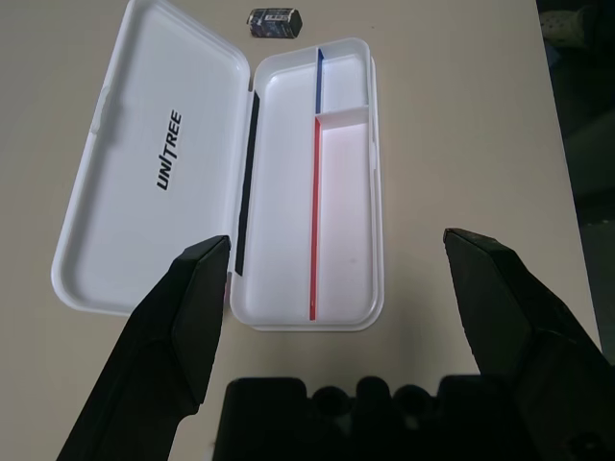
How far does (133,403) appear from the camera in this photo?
2.81 inches

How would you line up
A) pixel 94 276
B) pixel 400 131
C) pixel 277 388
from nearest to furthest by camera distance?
pixel 277 388, pixel 94 276, pixel 400 131

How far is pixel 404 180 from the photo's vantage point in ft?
0.752

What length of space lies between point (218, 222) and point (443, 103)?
161 mm

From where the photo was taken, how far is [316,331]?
207 millimetres

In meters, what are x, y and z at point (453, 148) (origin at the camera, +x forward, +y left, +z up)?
(0.228, -0.087, 0.051)

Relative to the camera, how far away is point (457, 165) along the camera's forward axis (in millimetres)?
223

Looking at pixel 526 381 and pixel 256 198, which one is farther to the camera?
pixel 256 198

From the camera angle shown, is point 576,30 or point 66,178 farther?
point 576,30

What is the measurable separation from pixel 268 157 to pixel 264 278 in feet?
0.275

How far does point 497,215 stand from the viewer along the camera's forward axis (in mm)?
206

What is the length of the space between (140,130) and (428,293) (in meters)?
0.178

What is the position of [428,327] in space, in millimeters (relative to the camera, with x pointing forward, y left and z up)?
(193, -61, -48)

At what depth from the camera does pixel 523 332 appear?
0.253ft

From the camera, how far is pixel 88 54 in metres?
0.363

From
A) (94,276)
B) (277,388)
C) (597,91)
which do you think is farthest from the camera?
(597,91)

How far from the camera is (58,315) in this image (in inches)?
9.97

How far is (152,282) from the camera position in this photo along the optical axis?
19.5 centimetres

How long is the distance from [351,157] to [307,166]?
1.12 inches

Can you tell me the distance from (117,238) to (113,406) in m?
0.138

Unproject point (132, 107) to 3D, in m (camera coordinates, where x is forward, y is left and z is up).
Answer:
(0.205, 0.096, 0.069)

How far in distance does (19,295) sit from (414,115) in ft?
0.986
